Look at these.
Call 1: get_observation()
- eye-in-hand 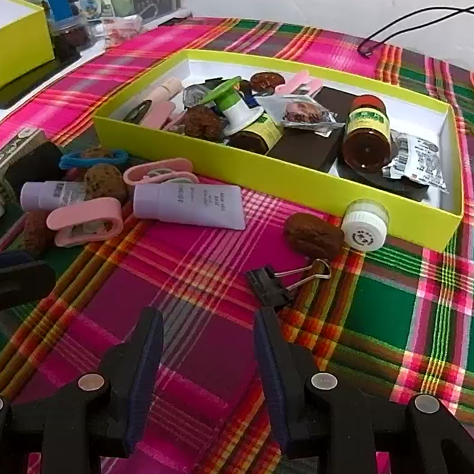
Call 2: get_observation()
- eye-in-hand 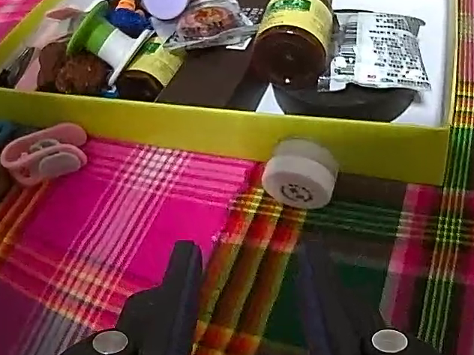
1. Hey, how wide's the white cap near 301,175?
26 millimetres
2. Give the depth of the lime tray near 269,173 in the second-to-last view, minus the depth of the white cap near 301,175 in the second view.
46 millimetres
